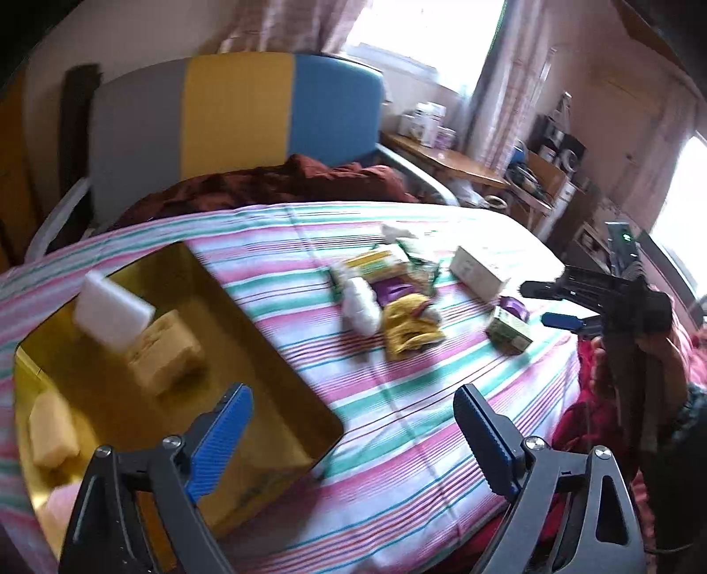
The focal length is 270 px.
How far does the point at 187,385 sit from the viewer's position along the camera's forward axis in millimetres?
212

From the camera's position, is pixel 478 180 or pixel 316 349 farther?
pixel 478 180

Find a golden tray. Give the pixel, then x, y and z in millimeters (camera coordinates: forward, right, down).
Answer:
(274, 398), at (226, -68, 79)

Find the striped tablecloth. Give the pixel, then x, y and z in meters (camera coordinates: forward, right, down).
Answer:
[398, 420], at (0.237, 0.044, 0.104)

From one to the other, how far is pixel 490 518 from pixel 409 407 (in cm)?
14.7

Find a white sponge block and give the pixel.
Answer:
(112, 311)

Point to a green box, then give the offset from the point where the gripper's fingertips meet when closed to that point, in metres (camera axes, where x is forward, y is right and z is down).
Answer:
(508,331), offset (0.203, 0.220, -0.003)

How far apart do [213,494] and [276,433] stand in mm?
79

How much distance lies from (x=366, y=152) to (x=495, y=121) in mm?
940

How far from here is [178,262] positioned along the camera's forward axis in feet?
0.893

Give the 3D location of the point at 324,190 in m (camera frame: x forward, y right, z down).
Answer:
(0.640, -0.068, -0.302)

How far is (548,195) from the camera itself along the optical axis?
1.502m

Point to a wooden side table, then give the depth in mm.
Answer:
(446,159), 1049 mm

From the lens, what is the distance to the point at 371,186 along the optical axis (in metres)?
0.587

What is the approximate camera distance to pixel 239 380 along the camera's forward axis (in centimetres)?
22.9

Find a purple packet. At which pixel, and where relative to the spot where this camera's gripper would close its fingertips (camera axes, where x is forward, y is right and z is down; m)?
[515, 307], offset (0.235, 0.253, -0.037)

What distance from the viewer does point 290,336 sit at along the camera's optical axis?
0.907 ft

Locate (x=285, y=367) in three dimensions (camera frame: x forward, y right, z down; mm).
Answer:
(200, -50, 44)

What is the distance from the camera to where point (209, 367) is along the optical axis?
0.230 metres

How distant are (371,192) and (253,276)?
390 millimetres

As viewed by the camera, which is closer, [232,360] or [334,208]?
[232,360]

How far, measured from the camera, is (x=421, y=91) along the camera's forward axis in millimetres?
1106

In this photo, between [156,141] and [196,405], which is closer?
[196,405]
